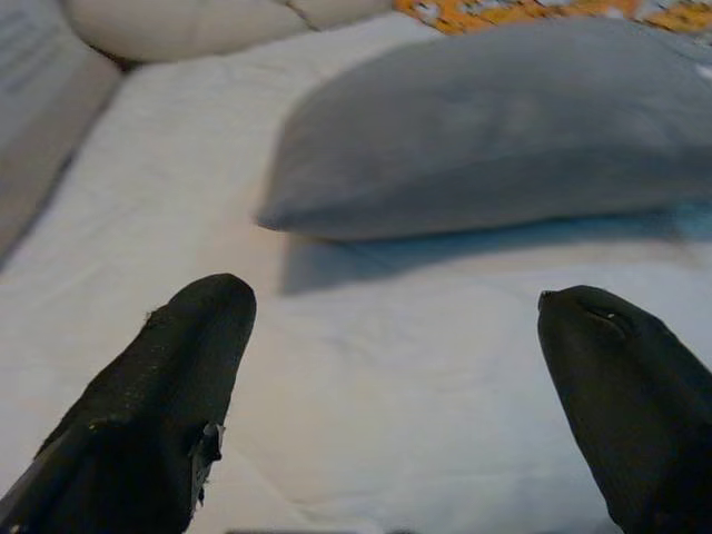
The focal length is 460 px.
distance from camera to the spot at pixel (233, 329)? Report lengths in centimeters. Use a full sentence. Seen from the camera, the spot at pixel (233, 329) lies at a depth of 9.1 cm.
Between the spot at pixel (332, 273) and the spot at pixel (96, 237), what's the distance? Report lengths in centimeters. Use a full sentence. Going straight from the spot at pixel (332, 273) to the spot at pixel (96, 237) covers 29.7 cm.
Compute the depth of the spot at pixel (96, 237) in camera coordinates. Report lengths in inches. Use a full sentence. Along the camera's viewing axis, the spot at pixel (96, 237) is 20.5 in out.
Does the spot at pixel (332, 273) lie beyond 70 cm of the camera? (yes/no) No
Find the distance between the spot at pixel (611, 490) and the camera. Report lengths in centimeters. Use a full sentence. The depth of the spot at pixel (611, 490) is 7.5 cm.
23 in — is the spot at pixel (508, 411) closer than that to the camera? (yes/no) Yes
